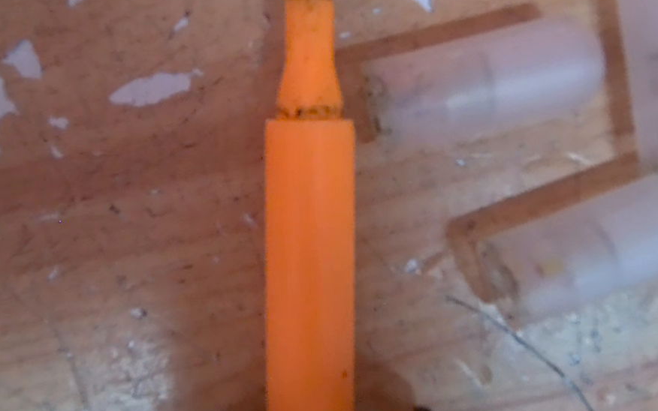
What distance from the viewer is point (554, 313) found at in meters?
0.088

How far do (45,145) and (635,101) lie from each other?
0.107 m

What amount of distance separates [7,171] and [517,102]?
9.0 cm

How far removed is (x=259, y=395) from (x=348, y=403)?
0.019 m

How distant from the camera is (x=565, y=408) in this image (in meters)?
0.104

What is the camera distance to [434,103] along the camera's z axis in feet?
0.260

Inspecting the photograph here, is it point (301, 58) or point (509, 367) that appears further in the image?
point (509, 367)

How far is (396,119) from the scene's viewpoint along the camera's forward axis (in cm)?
7.9

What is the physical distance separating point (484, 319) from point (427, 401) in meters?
0.019

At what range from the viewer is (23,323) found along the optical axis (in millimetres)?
96

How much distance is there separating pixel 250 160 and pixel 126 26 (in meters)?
0.032

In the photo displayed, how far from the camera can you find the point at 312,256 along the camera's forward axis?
83 mm

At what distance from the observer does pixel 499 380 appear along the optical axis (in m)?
0.103

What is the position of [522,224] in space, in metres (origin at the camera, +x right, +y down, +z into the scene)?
(0.036, 0.003, 0.097)

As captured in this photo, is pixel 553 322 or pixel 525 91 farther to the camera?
pixel 553 322

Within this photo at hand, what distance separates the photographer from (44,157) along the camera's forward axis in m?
0.091

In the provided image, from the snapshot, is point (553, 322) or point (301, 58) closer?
point (301, 58)

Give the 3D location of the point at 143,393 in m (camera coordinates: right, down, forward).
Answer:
(-0.036, 0.033, 0.100)

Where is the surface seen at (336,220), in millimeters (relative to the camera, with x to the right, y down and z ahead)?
(1, 2, 83)

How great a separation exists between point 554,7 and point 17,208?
104mm

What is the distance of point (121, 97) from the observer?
89 mm
